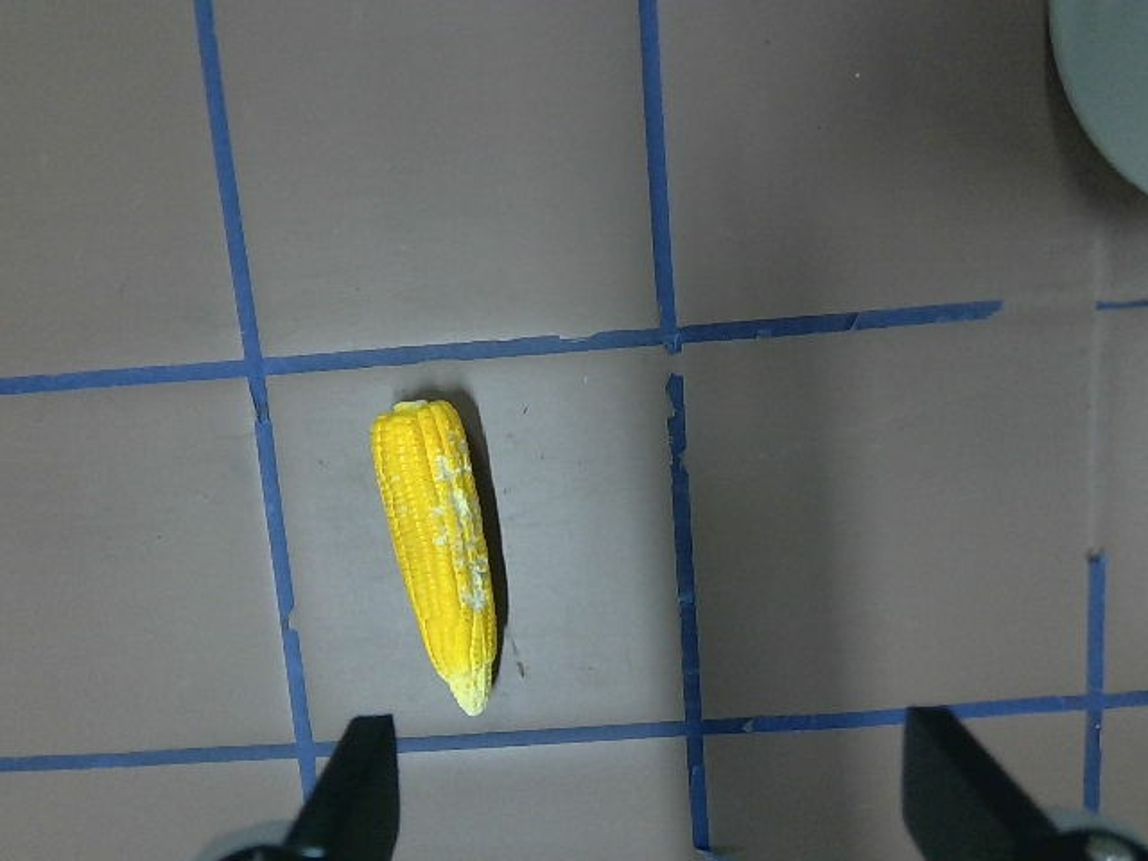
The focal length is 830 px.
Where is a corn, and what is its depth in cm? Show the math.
Location: (424, 474)
Opposite edges: (409, 402), (475, 715)
Size in the image = √((475 - 409)² + (715 - 402)²) = 320 px
Physical size ≈ 18.5 cm
Depth = focal length · physical size / size in the image = 830 · 18.5 / 320 = 48.0 cm
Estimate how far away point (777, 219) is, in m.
0.46
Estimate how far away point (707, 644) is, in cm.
49.7
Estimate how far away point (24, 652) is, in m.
0.51
